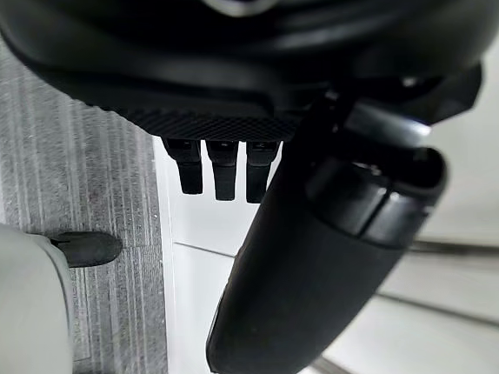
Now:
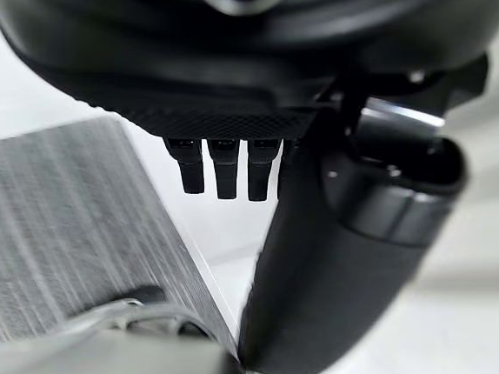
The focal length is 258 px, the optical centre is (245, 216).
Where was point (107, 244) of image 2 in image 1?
[81, 179]
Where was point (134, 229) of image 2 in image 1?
[115, 175]
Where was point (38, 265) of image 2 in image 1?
[1, 169]
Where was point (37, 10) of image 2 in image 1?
on the gripper
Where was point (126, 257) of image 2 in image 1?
[94, 200]
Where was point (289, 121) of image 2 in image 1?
on the gripper
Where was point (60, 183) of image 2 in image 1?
[59, 97]
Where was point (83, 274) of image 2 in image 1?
[44, 198]
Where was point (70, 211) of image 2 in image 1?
[57, 130]
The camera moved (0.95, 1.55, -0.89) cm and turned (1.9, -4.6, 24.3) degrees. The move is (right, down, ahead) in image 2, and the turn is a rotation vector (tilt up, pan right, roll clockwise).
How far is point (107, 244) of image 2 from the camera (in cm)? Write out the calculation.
Match in image 1: (81, 179)
Lens distortion: small
Without the rotation = (81, 179) rotated by (-1.9, 4.6, -24.3) degrees = (109, 252)
Parallax in y = 252 - 244 = 8 px, too small to triangulate
Depth by eye: about 54.5 cm
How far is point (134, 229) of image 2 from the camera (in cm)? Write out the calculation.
Match in image 1: (115, 175)
Lens distortion: small
Without the rotation = (115, 175) rotated by (-1.9, 4.6, -24.3) degrees = (136, 235)
Parallax in y = 235 - 229 = 6 px, too small to triangulate
Depth by eye: about 57.0 cm
